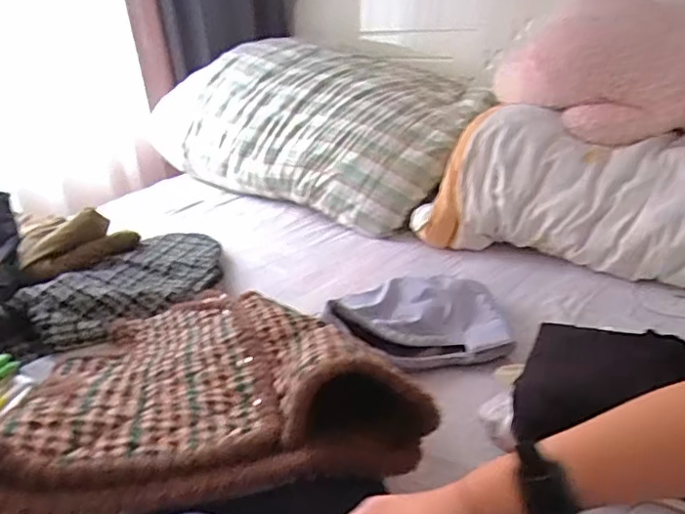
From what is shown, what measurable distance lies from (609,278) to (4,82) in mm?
2045

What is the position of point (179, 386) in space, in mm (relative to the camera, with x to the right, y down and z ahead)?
(-209, 165, 706)

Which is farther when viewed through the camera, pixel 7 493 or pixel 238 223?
pixel 238 223

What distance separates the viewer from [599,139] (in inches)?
46.63

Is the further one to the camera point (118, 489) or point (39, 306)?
point (39, 306)

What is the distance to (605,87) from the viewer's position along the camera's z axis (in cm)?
118.5

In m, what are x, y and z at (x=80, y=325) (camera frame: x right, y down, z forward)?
(-0.482, 0.127, 1.016)

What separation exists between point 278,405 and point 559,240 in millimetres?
771

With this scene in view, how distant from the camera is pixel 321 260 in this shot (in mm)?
1298

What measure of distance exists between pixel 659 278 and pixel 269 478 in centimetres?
86.6

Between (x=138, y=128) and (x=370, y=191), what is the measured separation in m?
1.142

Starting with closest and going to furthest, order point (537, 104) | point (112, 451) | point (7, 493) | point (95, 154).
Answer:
point (7, 493) → point (112, 451) → point (537, 104) → point (95, 154)

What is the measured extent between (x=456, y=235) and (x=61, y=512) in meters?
0.945

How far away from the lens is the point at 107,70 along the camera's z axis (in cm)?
197.0

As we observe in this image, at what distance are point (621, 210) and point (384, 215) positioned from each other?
0.520m

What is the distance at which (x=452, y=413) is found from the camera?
0.797 m

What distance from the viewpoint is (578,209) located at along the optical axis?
3.730 feet

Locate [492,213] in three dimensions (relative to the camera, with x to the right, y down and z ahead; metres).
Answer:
(0.326, -0.094, 1.199)

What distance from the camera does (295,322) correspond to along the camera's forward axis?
84.4 cm

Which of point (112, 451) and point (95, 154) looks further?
point (95, 154)

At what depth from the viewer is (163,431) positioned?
579mm

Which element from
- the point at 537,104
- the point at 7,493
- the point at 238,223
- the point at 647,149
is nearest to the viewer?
the point at 7,493

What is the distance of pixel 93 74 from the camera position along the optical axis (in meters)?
1.980
